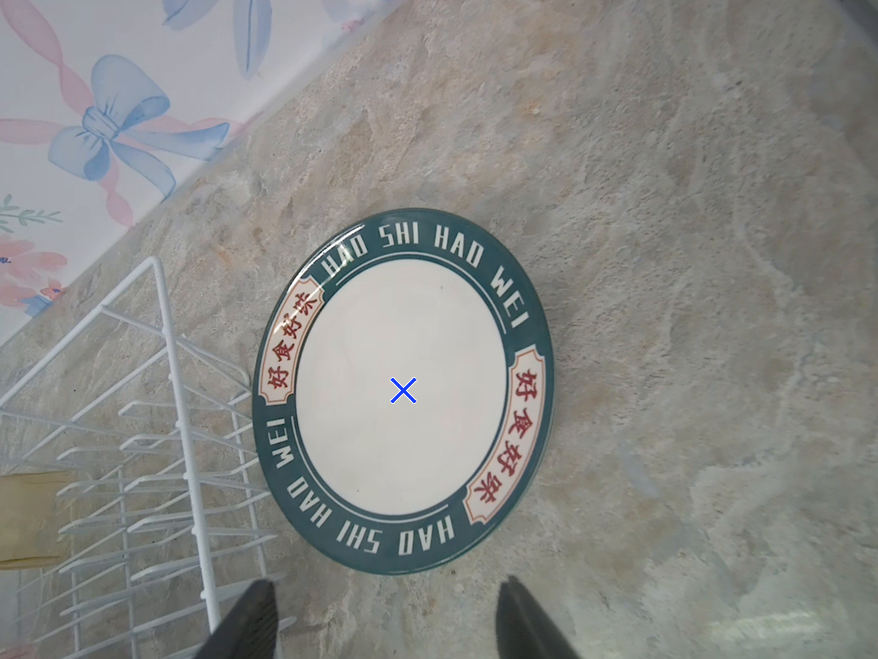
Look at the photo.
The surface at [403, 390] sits 0.174 m from the gripper's fingertips.
